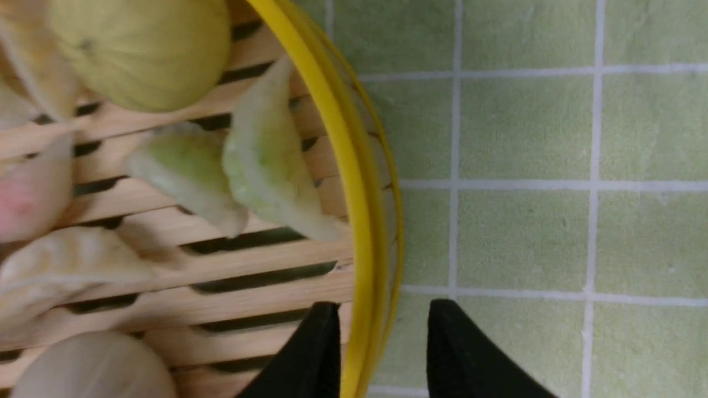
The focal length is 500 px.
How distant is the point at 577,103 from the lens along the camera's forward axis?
0.603 feet

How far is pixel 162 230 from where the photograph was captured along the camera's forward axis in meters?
0.21

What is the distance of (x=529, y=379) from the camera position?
8.2 cm

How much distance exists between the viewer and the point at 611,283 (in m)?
0.18

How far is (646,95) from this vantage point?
0.590 feet

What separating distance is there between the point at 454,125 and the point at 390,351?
9.3cm

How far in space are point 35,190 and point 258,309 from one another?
96 mm

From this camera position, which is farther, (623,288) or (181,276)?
(181,276)

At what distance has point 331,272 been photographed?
0.20 metres

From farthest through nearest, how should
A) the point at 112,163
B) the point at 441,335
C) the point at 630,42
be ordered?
the point at 112,163
the point at 630,42
the point at 441,335

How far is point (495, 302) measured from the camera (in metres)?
0.19

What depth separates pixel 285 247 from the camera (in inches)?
7.86

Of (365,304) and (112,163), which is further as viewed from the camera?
(112,163)

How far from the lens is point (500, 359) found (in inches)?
3.46

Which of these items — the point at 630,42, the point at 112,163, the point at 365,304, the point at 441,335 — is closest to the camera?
the point at 441,335

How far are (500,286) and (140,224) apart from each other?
0.15 meters

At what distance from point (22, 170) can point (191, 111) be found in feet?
0.22

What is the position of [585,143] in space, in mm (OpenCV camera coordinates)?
(81, -23, 184)

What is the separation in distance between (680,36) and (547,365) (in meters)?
0.13

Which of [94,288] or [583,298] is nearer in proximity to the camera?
[583,298]

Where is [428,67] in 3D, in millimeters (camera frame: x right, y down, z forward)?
(24, -54, 191)

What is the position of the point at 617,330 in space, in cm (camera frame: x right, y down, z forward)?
(9.3, 4.5, 18.6)
